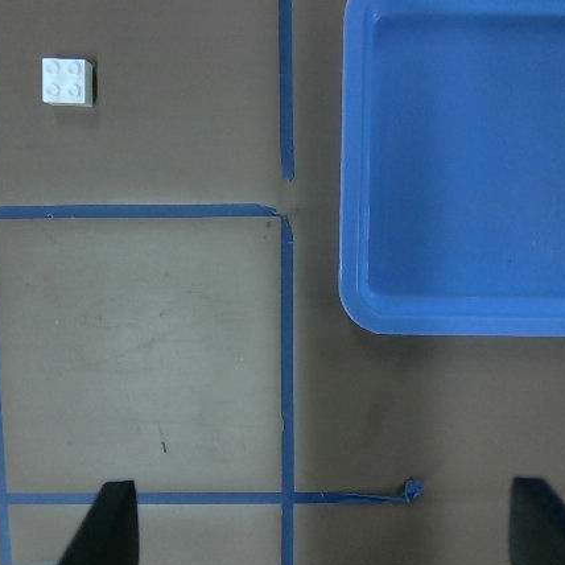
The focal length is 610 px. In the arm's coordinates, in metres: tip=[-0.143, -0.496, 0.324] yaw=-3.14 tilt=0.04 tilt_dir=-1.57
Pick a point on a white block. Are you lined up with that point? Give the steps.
White block: pixel (66, 78)
Spot straight below the gripper: (298, 305)
Offset right in the image ≈ -0.170 m
Offset up in the image ≈ 0.176 m
Image right, in the arm's axes = (cos(yaw), sin(yaw)) = (cos(-3.14), sin(-3.14)) = (-1.000, -0.002)
Image up, in the arm's axes = (-sin(yaw), cos(yaw)) = (0.002, -1.000)
Move = offset right × image right + offset up × image up = -0.170 × (-1.000, -0.002) + 0.176 × (0.002, -1.000) = (0.170, -0.176) m
New position = tip + move = (-0.143, -0.496) + (0.170, -0.176) = (0.027, -0.672) m
Distance to move = √(0.170² + (-0.176)²) = 0.245 m
Lined up (within 0.02 m)? 0.245 ≥ 0.02, so no
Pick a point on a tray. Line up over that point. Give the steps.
Tray: pixel (520, 177)
Spot straight below the gripper: (298, 305)
Offset right in the image ≈ 0.174 m
Offset up in the image ≈ 0.099 m
Image right, in the arm's axes = (cos(yaw), sin(yaw)) = (cos(-3.14), sin(-3.14)) = (-1.000, -0.002)
Image up, in the arm's axes = (-sin(yaw), cos(yaw)) = (0.002, -1.000)
Move = offset right × image right + offset up × image up = 0.174 × (-1.000, -0.002) + 0.099 × (0.002, -1.000) = (-0.174, -0.099) m
New position = tip + move = (-0.143, -0.496) + (-0.174, -0.099) = (-0.317, -0.595) m
Distance to move = √((-0.174)² + (-0.099)²) = 0.200 m
Lined up before the move (within 0.02 m)? 0.200 ≥ 0.02, so no
